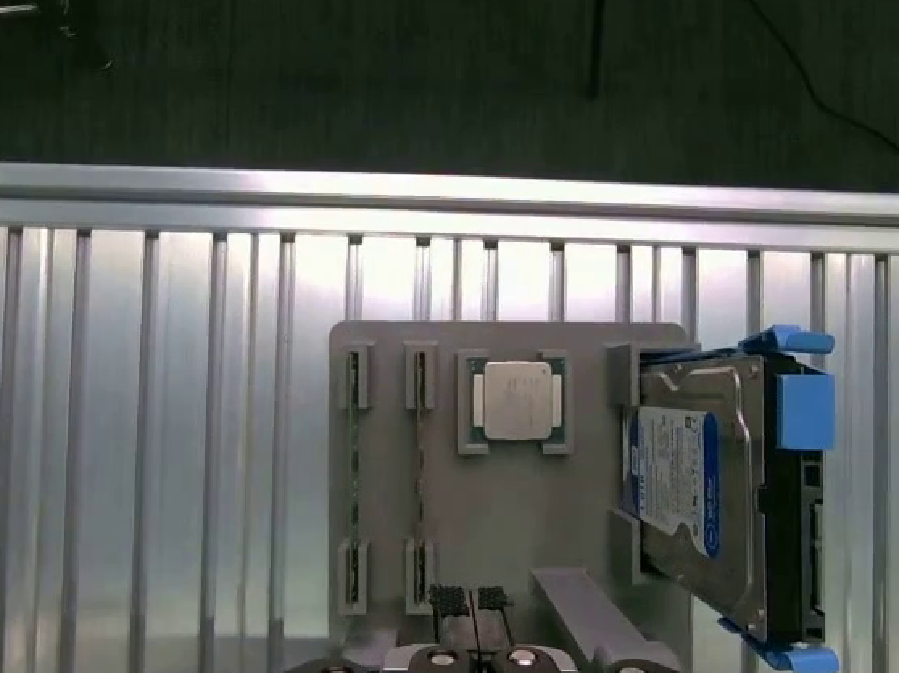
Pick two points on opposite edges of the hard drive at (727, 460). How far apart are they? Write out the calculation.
Actual size ≈ 10.1 cm
Edges: (720, 613), (732, 354)
Size in the image = √((732 - 720)² + (613 - 354)²) = 259 px
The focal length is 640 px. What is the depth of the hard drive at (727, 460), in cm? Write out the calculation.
Depth = focal length × actual size / size in the image = 640 × 10.1 / 259 = 25.0 cm
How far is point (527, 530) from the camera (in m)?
0.36
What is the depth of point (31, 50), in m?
1.20
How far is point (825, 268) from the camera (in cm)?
38.3
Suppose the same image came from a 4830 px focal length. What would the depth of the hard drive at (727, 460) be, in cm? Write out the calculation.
Depth = focal length × actual size / size in the image = 4830 × 10.1 / 259 = 188.4 cm
